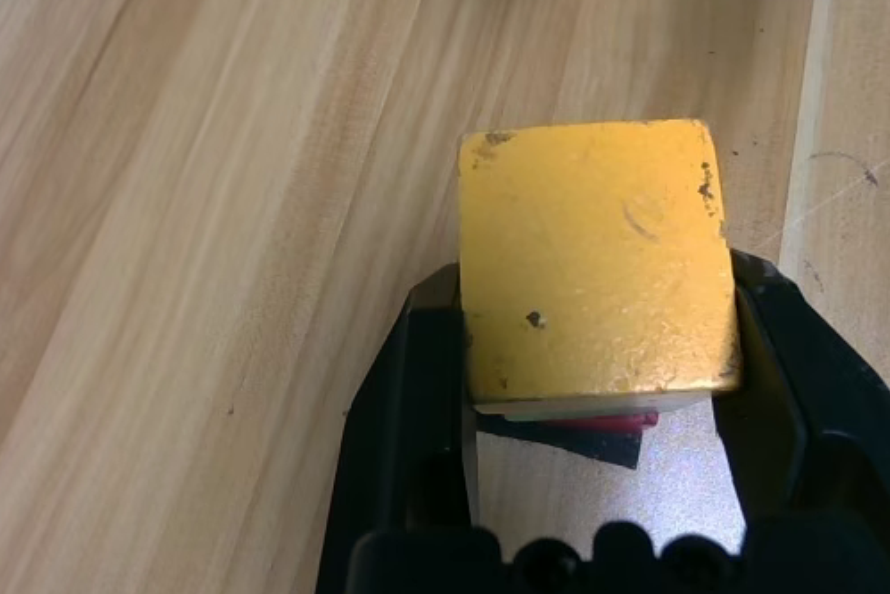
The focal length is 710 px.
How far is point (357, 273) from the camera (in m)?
0.227
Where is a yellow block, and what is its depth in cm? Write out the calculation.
Position in the image: (600, 259)
Edge pixels: (461, 279), (730, 260)
Size in the image = √((730 - 461)² + (279 - 260)²) = 270 px
Actual size ≈ 4.0 cm
Distance from the camera = focal length × actual size / size in the image = 710 × 4.0 / 270 = 10.5 cm
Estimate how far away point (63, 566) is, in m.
0.203
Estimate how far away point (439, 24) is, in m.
0.252
